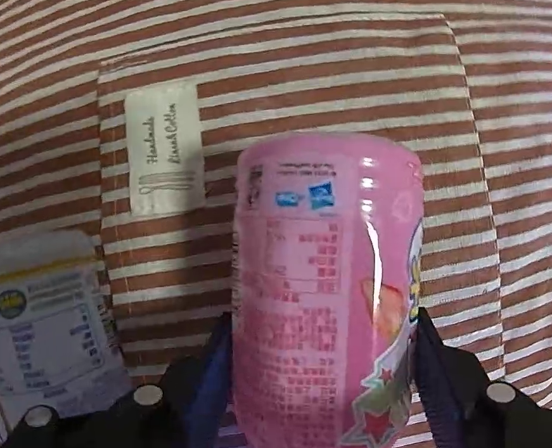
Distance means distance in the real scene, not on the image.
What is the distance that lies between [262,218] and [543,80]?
5.09 inches

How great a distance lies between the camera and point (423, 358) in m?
0.096

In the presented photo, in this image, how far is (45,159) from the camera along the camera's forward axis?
131mm

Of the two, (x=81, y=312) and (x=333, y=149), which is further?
(x=81, y=312)

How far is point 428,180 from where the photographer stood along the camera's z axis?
12.4cm

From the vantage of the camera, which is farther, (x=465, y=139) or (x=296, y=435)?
(x=465, y=139)

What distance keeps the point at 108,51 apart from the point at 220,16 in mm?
46

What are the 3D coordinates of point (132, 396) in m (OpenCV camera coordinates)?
(-0.034, 0.040, 0.080)

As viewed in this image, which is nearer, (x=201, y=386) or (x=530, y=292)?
(x=201, y=386)

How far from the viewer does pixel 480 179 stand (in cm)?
12.3

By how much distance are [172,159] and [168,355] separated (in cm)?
6.7

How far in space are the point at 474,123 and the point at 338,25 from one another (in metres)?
0.062

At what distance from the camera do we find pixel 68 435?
0.069 meters

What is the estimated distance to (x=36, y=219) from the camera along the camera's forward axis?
5.12 inches

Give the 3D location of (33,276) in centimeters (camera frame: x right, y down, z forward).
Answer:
(-9.3, 2.0, 12.6)

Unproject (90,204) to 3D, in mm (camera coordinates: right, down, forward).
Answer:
(-67, -7, 129)

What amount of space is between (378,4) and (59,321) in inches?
6.60

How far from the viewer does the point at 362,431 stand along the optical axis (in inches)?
3.39

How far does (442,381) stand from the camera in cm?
8.3

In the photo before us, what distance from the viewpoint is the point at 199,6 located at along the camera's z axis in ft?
0.427

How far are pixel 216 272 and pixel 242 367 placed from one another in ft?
0.126
